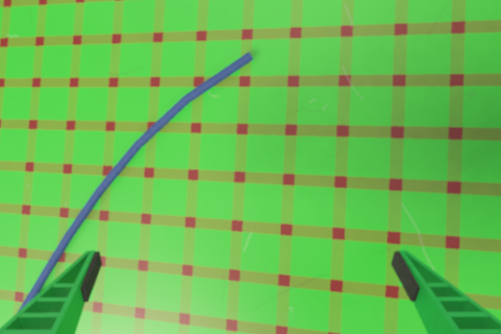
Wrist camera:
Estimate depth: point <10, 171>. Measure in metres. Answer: 0.226 m
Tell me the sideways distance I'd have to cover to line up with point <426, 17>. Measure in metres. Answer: right by 0.085 m
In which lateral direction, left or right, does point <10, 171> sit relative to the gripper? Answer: left
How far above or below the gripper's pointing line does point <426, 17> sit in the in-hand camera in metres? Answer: up by 0.070 m
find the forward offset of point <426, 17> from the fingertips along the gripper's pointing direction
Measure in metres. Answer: 0.083 m
